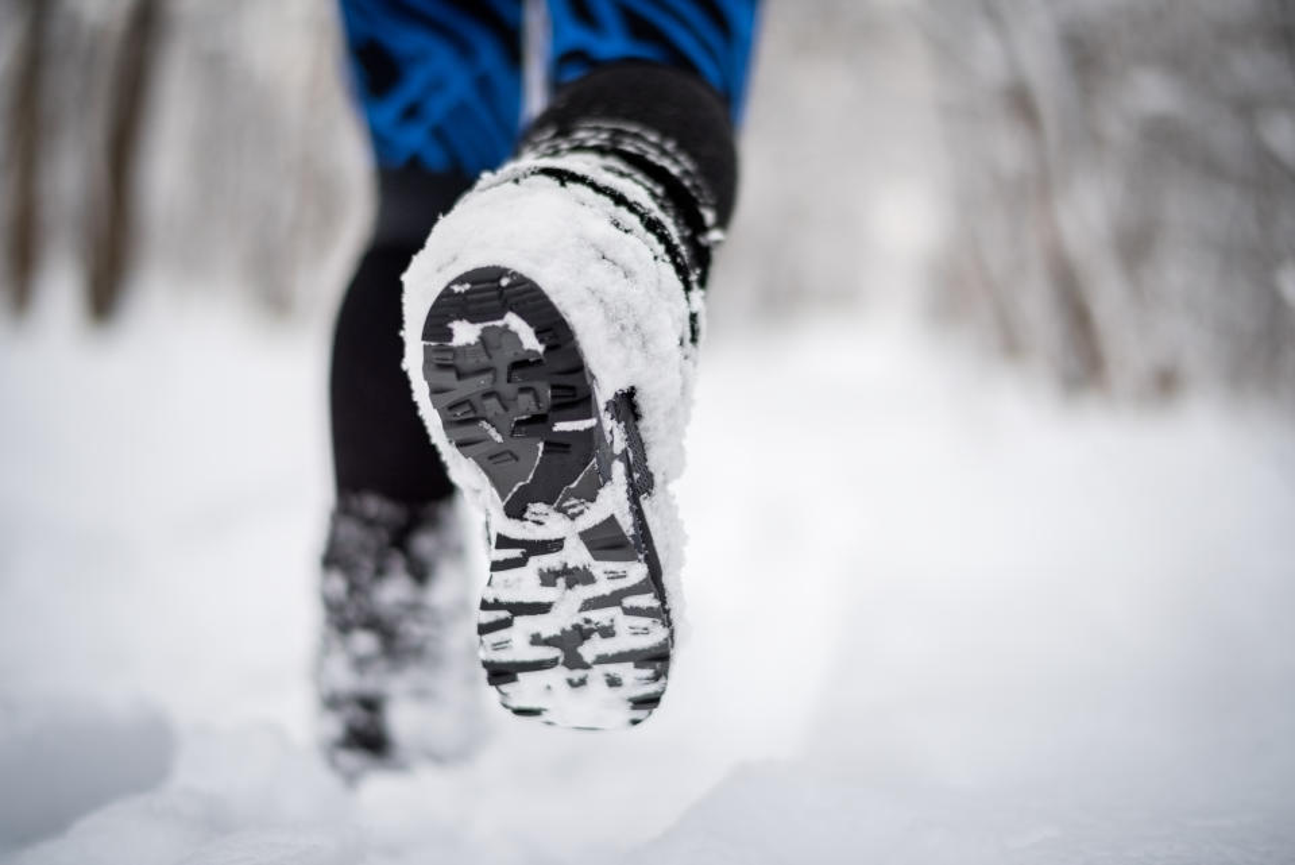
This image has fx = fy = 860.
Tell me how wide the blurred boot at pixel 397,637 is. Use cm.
It's about 12.3 cm across.
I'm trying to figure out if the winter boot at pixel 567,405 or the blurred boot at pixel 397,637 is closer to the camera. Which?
The winter boot is the nearer one.
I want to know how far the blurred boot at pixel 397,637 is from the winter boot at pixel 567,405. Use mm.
Best guess: 331 mm.
